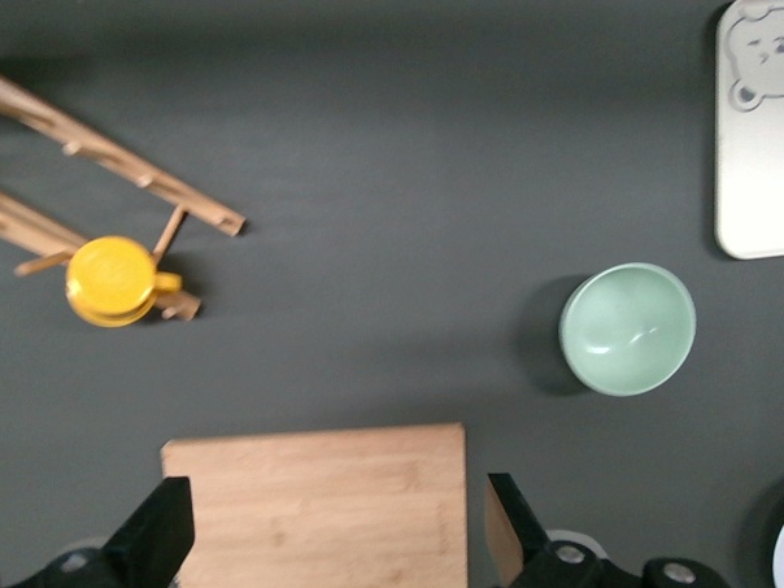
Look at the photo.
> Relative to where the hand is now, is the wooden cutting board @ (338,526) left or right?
Left.
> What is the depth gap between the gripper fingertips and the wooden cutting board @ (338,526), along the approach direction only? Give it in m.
Around 0.384m.
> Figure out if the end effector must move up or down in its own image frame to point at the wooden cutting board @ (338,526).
Down.
